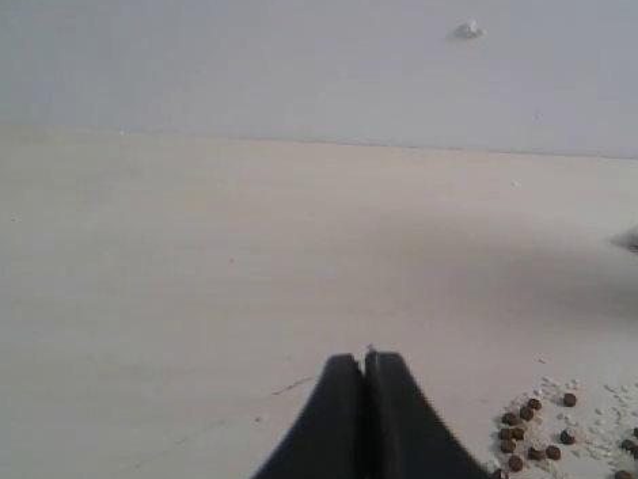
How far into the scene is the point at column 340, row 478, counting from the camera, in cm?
7.8
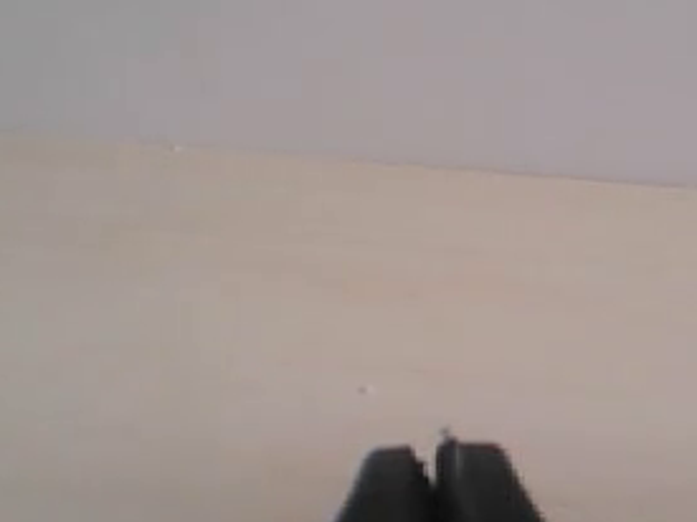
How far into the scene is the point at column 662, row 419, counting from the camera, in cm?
49.9
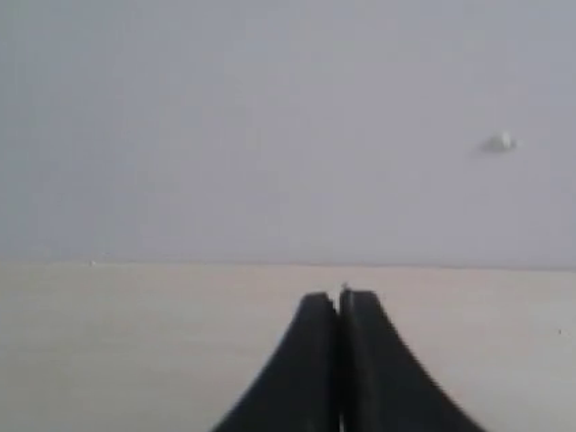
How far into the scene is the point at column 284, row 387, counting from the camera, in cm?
8.6
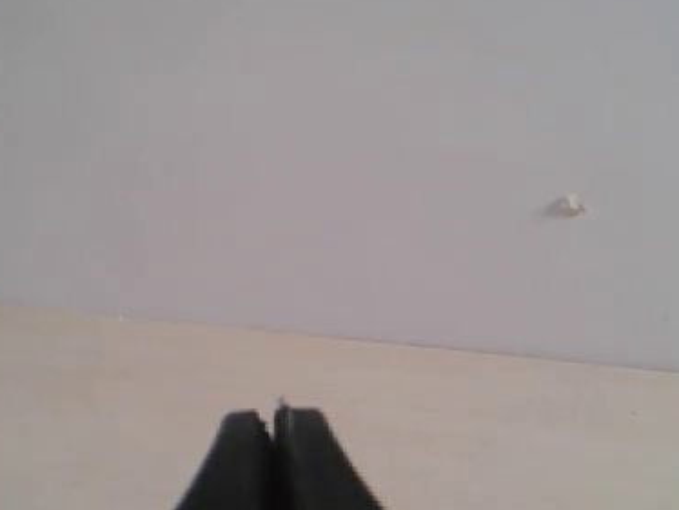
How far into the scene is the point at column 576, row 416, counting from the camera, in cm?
63.7
